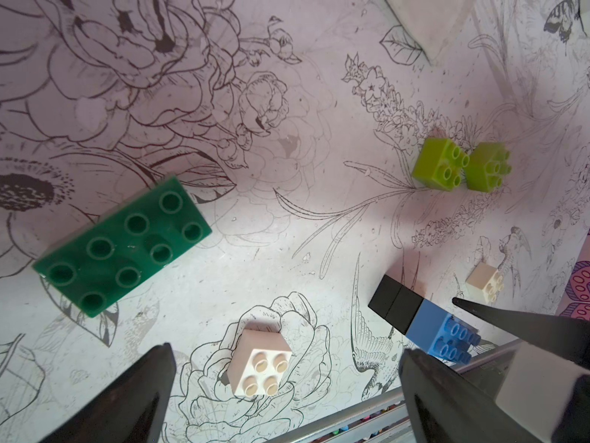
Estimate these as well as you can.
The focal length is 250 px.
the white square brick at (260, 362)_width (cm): 3.6
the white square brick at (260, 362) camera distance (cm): 15.6
